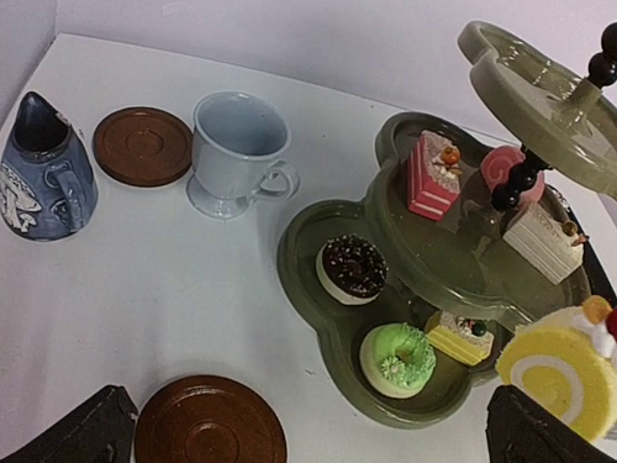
Prompt: Can you tell me the distance from the gripper's fingers to the glossy olive-green three-tier scalloped stand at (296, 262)? Give it in centimetres. Digits only.
Response: 29.4

Prompt: Distance the end effector must still advance to draw level with the small blue-grey ceramic pot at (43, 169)? Give it in centimetres. Digits only.
Response: 18.9

Prompt: Horizontal alignment with the pink layered slice at (433, 175) requires moving which way, left or right?
Response: right

Prompt: how far is the white block slice at (543, 241) off the gripper centerline, left or right? Give it in centimetres.
Response: right by 18.6

Prompt: What's the spacing between the jaw tips and the yellow sponge roll cake at (559, 369)? Give it in centimetres. Digits only.
Response: 10.0

Prompt: Estimate how far the chocolate sprinkled doughnut cake at (352, 268) sits to the left or right of the gripper tips. Give it in centimetres.
Response: right by 3.7

Prompt: Report the depth value at the white block slice at (543, 241). Give it in centimetres. Digits only.
Response: 30.1

Prompt: how far r the fingers from the small yellow slice at (462, 340)
Give it in centimetres. Digits only.
Response: 32.1

